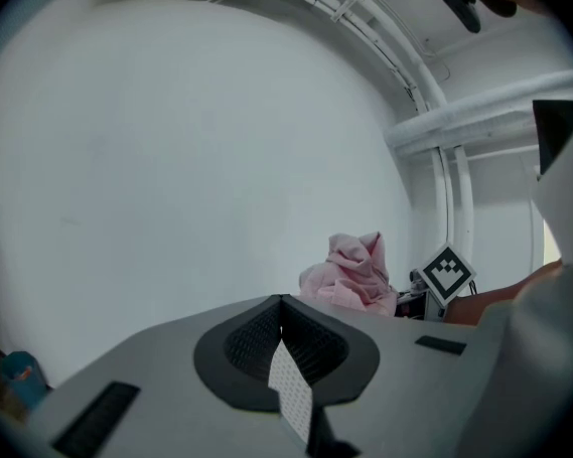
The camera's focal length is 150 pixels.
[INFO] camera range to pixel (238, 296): 51.5 cm
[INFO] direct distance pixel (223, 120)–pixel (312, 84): 62.1 cm
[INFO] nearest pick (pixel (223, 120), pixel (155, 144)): pixel (155, 144)
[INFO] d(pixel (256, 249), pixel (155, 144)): 52.0 cm
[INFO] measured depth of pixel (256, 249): 54.6 cm
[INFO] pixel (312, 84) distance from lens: 66.5 cm
